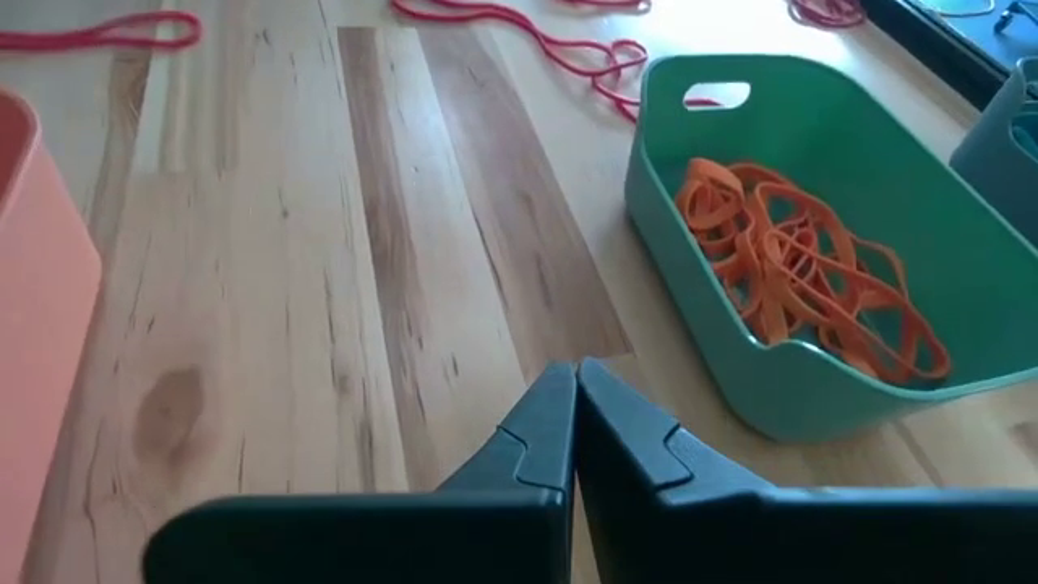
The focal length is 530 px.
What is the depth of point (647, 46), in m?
0.335
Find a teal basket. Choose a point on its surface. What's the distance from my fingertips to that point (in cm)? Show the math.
Where the fingertips would meet: at (580, 381), depth ≈ 10.9 cm
Teal basket: at (808, 127), depth ≈ 23.9 cm
Ahead = object depth − fingertip depth = 23.9 − 10.9 = 13.0 cm
Right of the fingertips ≈ 11.7 cm
Down from the fingertips ≈ -9.3 cm
Straight-line distance = √(ahead² + right² + down²) = √(13.0² + 11.7² + (-9.3)²) = 19.8 cm
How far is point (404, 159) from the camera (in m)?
0.238
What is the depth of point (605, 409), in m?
0.081
